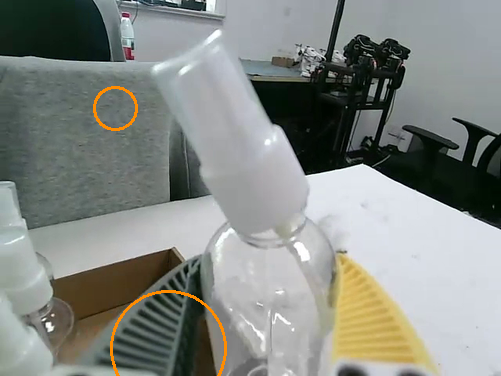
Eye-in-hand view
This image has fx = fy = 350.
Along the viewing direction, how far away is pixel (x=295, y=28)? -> 293.6 cm
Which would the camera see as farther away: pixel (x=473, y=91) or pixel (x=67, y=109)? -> pixel (x=473, y=91)
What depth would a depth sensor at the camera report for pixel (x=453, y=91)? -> 224.9 cm
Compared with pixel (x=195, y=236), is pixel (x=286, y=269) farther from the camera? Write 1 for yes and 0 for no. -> 0
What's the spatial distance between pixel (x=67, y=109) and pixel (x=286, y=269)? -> 38.9 cm
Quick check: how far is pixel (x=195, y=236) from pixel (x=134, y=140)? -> 16.1 cm
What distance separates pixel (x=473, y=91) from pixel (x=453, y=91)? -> 13.5 cm
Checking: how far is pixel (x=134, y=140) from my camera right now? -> 49.9 cm
